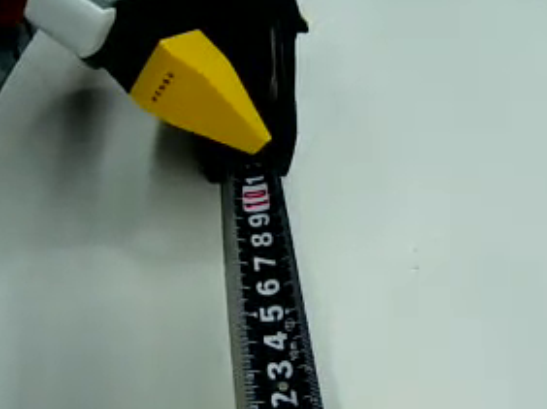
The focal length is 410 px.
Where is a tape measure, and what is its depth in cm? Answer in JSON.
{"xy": [274, 365], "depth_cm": 12.5}
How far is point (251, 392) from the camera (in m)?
0.119
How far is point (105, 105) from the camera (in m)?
0.215
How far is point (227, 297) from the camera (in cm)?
14.9
